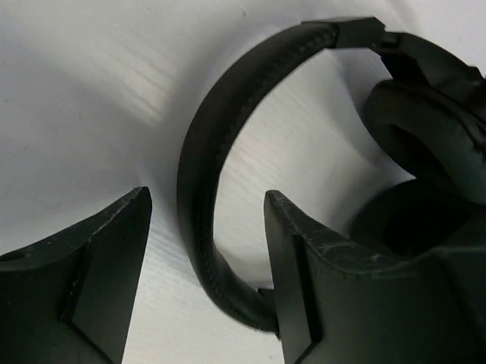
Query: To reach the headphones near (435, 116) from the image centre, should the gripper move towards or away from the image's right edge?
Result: towards
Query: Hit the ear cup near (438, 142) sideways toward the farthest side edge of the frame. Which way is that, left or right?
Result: left
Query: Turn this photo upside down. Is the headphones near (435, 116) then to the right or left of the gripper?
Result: left
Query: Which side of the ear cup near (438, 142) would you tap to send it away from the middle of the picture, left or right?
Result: left
